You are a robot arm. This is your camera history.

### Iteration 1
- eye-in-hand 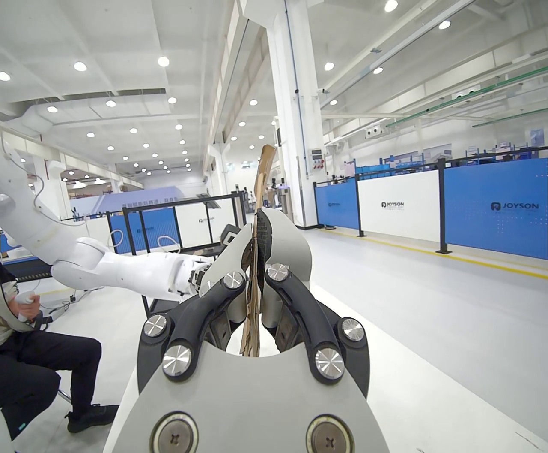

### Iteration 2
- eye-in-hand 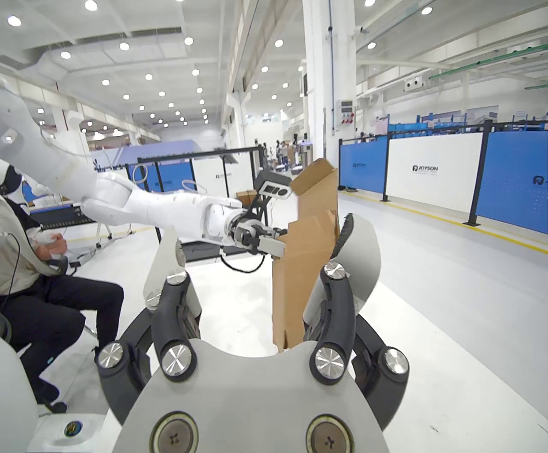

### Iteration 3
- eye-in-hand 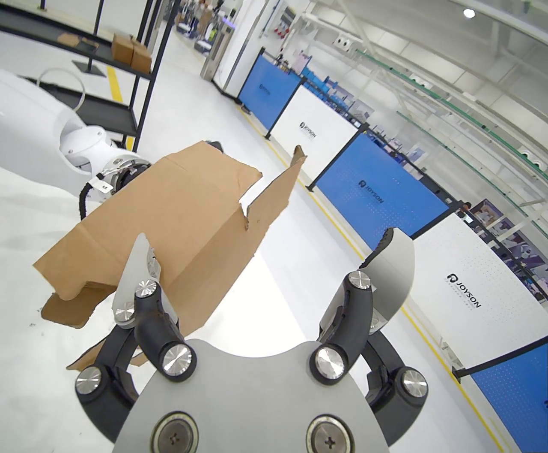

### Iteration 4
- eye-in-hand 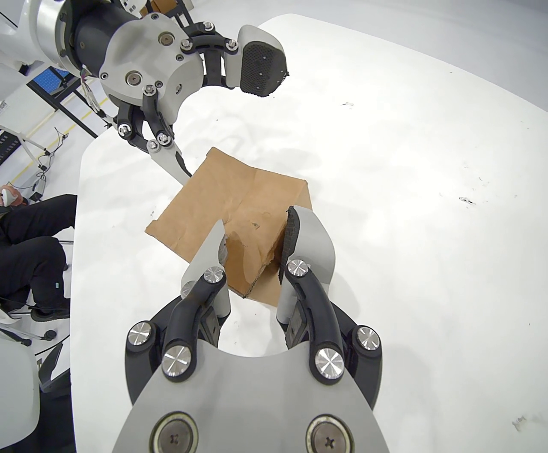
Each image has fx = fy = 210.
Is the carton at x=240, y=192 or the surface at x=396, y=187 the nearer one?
The carton at x=240, y=192.
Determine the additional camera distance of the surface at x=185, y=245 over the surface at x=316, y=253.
0.04 m.
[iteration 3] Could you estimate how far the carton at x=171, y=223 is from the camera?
0.14 m.
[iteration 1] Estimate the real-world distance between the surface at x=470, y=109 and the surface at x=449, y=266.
3.29 m.
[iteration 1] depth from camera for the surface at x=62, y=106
4.06 m.
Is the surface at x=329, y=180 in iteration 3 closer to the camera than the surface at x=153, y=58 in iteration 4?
No.
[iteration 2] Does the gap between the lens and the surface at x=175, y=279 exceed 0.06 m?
Yes.
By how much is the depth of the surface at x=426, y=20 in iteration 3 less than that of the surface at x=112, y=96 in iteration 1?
1.06 m.
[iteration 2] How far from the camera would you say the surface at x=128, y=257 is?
2.41 m.
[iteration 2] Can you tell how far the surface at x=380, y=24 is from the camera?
3.64 m.
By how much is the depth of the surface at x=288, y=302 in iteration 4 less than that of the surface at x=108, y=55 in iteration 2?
3.97 m.
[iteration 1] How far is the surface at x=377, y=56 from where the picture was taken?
3.78 m.
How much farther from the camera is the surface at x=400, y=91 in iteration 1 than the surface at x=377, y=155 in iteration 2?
1.01 m.
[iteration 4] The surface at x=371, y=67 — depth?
0.27 m.
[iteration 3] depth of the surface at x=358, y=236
2.69 m.
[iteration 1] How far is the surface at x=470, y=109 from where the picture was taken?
3.29 m.
